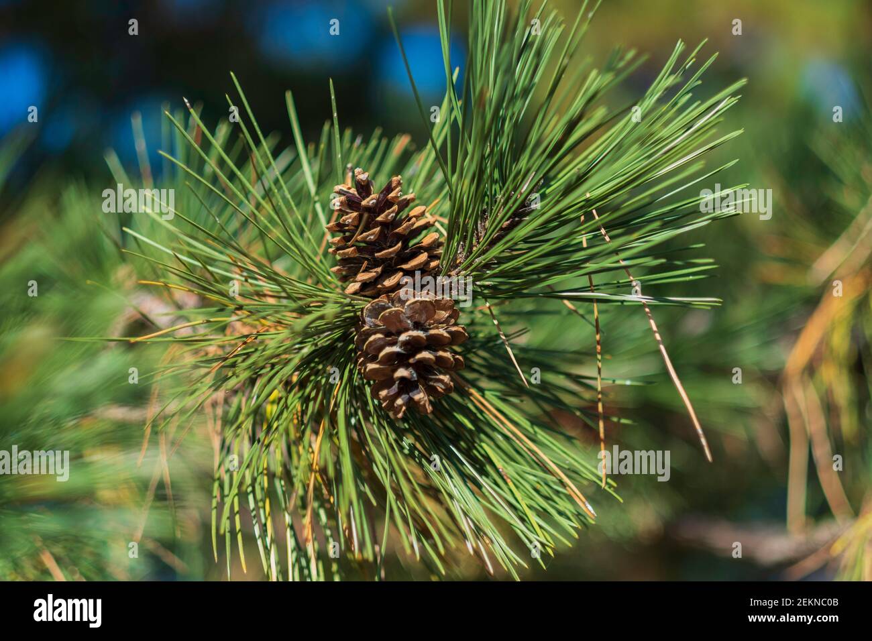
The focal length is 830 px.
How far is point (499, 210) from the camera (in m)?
0.463
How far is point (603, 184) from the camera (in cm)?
45.2
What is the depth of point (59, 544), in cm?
55.9
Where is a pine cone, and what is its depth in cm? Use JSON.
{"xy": [409, 350], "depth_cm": 46.3}
